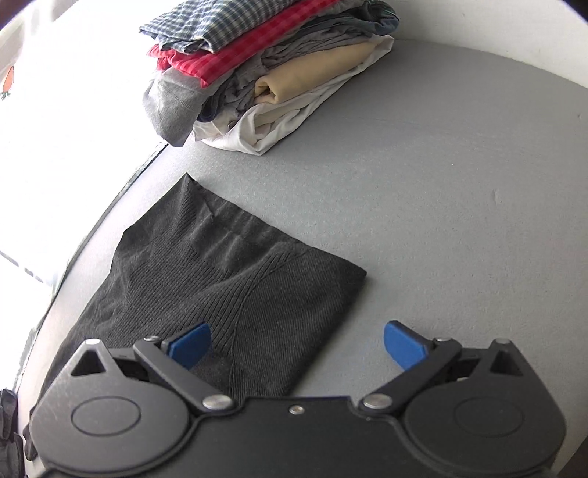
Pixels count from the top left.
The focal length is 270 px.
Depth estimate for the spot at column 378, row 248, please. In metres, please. approximately 0.180 metres
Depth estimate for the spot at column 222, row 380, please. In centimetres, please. approximately 16.9 centimetres
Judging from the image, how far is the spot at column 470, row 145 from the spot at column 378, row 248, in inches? approximately 5.0 inches
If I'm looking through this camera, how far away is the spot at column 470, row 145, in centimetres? approximately 18.4 centimetres
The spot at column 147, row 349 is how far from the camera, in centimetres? approximately 7.8 centimetres
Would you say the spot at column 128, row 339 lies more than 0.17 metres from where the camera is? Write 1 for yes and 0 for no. 1
